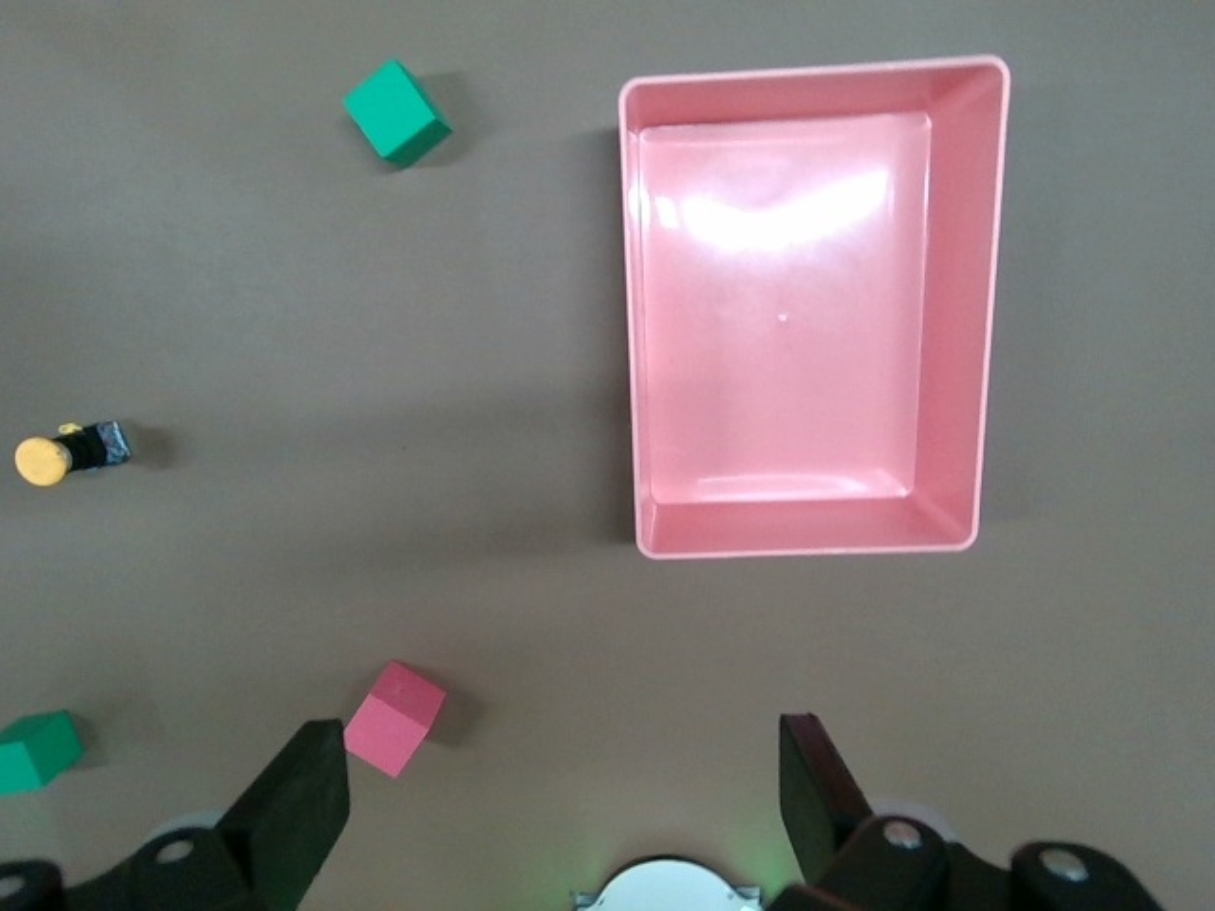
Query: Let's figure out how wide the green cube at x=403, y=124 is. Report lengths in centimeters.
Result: 5.1 centimeters
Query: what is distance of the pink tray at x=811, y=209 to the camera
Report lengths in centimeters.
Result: 55.8 centimeters
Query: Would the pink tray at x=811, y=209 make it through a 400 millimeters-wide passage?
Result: yes
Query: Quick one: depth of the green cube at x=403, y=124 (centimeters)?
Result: 51.6 centimeters
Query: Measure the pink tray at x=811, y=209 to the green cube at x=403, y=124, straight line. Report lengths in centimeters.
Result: 30.6 centimeters
